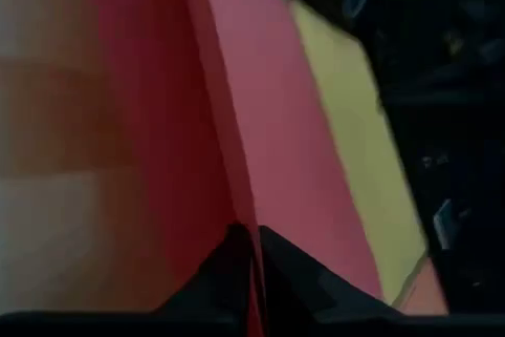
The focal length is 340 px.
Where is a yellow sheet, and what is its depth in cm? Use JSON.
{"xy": [335, 56], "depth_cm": 41.4}
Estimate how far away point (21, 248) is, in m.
0.107
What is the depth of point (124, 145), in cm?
14.8
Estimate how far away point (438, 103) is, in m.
0.256
